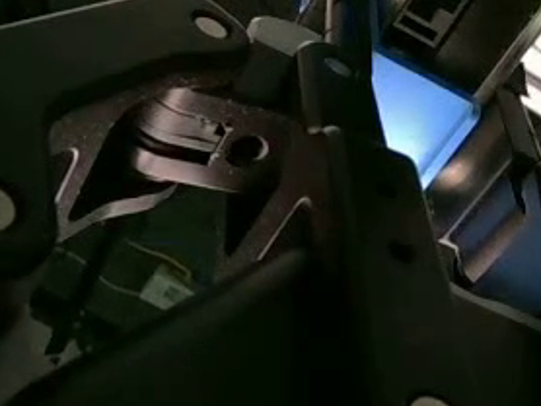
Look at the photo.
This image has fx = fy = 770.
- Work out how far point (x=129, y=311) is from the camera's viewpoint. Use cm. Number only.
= 169.9
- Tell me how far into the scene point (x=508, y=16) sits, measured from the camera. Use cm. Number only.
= 13.6
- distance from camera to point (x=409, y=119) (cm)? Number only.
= 14.3
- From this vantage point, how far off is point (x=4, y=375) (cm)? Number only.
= 7.2
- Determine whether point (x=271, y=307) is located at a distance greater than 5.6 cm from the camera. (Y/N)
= Y
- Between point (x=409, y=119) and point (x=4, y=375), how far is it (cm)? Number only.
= 9.1
